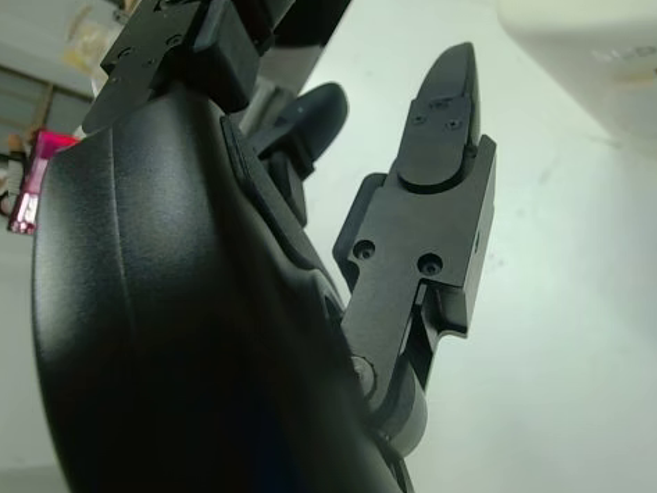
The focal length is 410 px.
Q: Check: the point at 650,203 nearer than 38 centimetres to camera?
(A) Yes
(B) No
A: (A) Yes
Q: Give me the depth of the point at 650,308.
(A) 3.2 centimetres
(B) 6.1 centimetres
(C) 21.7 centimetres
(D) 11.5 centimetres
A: (C) 21.7 centimetres
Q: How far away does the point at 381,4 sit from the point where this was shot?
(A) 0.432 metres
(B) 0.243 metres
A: (A) 0.432 metres
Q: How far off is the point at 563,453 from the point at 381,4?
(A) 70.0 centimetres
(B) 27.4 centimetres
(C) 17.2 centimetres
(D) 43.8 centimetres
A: (D) 43.8 centimetres
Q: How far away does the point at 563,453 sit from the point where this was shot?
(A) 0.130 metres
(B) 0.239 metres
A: (B) 0.239 metres
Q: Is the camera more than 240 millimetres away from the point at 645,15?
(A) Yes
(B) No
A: (B) No
